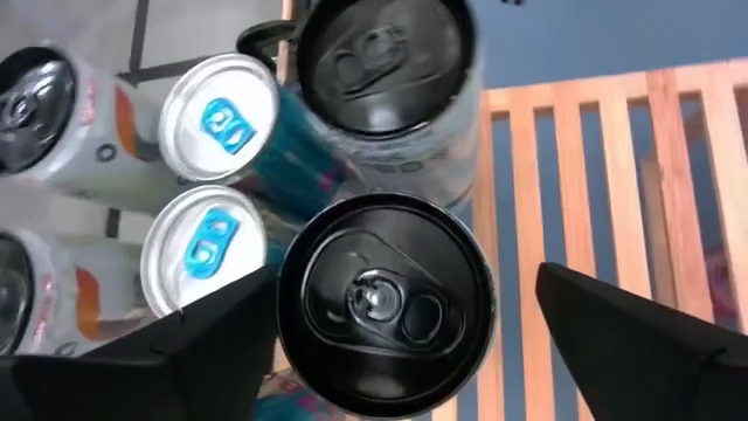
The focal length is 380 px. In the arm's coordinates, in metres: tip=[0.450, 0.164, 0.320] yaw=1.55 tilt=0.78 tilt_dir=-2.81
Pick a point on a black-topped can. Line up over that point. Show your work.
Black-topped can: pixel (385, 306)
Spot straight below the gripper: (412, 280)
Offset right in the picture ≈ -0.004 m
Offset up in the picture ≈ -0.009 m
Picture right, in the arm's axes = (cos(yaw), sin(yaw)) = (cos(1.55), sin(1.55)) = (0.021, 1.000)
Picture up, in the arm's axes = (-sin(yaw), cos(yaw)) = (-1.000, 0.021)
Move = offset right × picture right + offset up × picture up = -0.004 × (0.021, 1.000) + (-0.009) × (-1.000, 0.021) = (0.009, -0.004) m
Target = tip + move = (0.450, 0.164) + (0.009, -0.004) = (0.459, 0.160) m
Distance to move = √(0.009² + (-0.004)²) = 0.010 m
Lined up already (within 0.02 m)? 0.010 < 0.02, so yes
